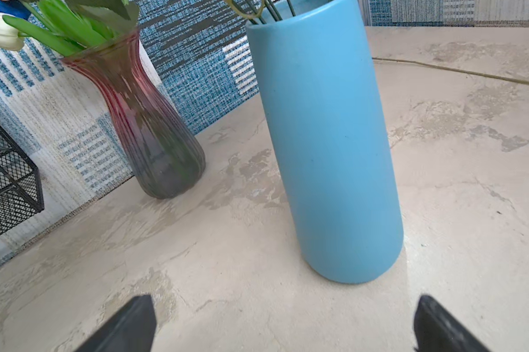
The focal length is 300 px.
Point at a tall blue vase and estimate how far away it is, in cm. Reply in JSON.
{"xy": [313, 66], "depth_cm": 16.9}
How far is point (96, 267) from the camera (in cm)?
37.9
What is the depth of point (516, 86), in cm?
41.0
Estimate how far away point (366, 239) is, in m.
0.234
